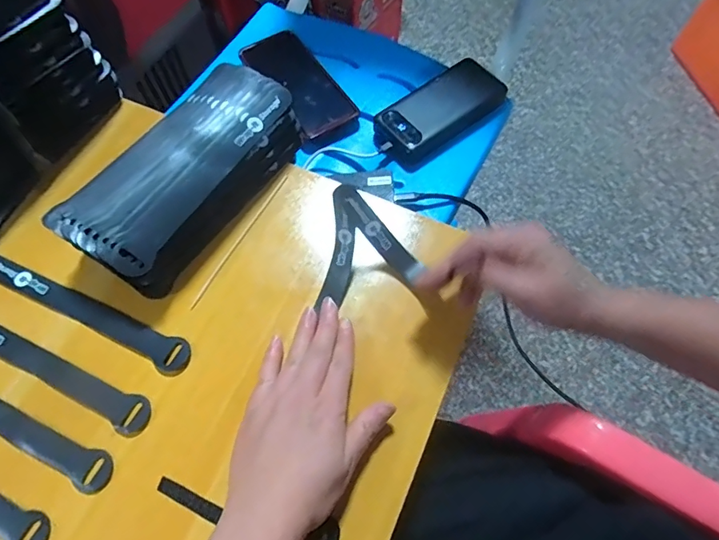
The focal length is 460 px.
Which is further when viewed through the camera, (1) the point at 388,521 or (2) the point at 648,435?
(2) the point at 648,435

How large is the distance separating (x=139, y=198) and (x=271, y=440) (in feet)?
0.699

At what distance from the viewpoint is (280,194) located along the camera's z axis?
42.1 cm

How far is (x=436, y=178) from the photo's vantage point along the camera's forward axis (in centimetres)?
54.2

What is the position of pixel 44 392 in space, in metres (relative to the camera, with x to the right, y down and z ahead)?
(-0.239, 0.093, 0.346)

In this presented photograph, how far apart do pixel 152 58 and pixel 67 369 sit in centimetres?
80.1

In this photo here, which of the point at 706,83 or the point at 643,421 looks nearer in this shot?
the point at 643,421

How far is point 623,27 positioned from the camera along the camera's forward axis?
1531 mm

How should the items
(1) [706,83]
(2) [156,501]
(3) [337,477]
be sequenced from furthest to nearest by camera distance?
1. (1) [706,83]
2. (2) [156,501]
3. (3) [337,477]

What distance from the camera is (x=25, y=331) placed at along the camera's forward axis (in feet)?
1.202

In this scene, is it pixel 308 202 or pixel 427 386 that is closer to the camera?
pixel 427 386

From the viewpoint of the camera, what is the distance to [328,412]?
1.011ft

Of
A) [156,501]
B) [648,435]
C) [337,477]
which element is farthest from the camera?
[648,435]

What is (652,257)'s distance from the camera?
3.287 ft

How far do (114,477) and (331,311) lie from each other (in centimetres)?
19.3

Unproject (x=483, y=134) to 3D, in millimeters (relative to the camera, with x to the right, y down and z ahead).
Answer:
(154, -168, 566)

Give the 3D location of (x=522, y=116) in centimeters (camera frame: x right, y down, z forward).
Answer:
(42.5, -40.0, 118.9)

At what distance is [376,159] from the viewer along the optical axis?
554 mm

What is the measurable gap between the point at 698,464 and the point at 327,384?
92.0cm

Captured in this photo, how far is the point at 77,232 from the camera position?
1.110ft

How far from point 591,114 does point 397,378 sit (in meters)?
1.156

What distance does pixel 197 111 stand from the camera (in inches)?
15.75

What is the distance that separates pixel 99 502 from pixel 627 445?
0.385 metres
